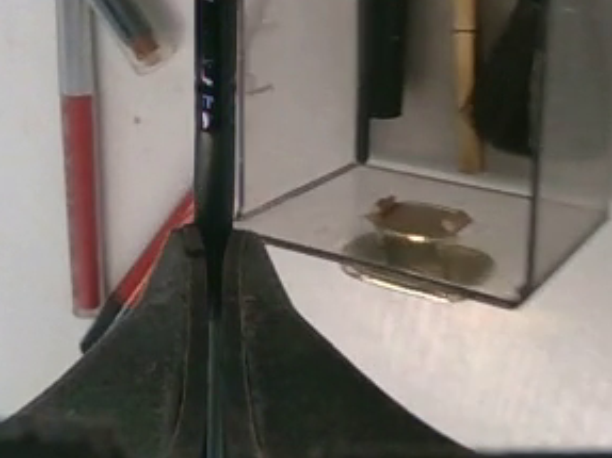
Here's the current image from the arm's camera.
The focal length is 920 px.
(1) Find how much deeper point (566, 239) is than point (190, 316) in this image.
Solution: 5.4 in.
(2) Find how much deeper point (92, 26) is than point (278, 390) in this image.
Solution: 9.9 in.
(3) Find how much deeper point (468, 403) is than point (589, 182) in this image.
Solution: 1.8 in.
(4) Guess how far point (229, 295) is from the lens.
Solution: 4.5 in.
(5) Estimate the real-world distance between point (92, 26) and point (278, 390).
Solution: 11.0 in.
